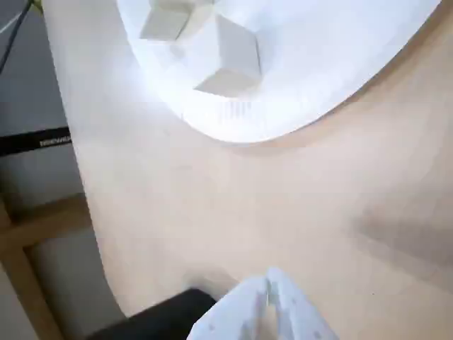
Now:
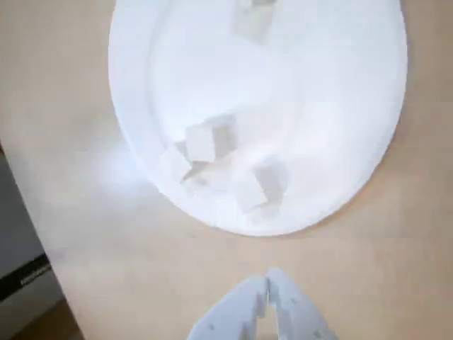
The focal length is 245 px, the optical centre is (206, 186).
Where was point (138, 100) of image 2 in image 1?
out of view
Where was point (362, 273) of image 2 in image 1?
[325, 243]
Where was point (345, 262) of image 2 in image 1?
[307, 220]
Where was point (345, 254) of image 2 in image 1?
[309, 209]
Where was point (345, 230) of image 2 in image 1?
[319, 173]
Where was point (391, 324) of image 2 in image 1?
[344, 325]
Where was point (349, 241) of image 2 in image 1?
[320, 190]
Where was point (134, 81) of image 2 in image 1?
out of view
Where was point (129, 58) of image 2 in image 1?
out of view
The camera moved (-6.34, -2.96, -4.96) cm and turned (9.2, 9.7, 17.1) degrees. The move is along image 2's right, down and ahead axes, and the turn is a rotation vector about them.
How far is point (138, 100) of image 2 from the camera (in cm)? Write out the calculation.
Same point in image 1: out of view, so can't triangulate
Depth by eye ≈ 20.3 cm
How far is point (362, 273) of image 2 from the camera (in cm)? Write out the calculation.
Same point in image 1: (325, 243)
Lens distortion: small
Without the rotation = (325, 243) rotated by (-9.2, -9.7, -17.1) degrees = (298, 249)
Parallax in x = 298 - 362 = -64 px
Pixels from centre = 298 - 206 = 92 px
Depth = (focal length · move right - pixels from centre · move ahead) / parallax = (245 · (-6.34) - 92 · (-4.96)) / (-64) = (-1553.3 - (-456.32)) / (-64) = -1096.98 / (-64) = 17.1 cm
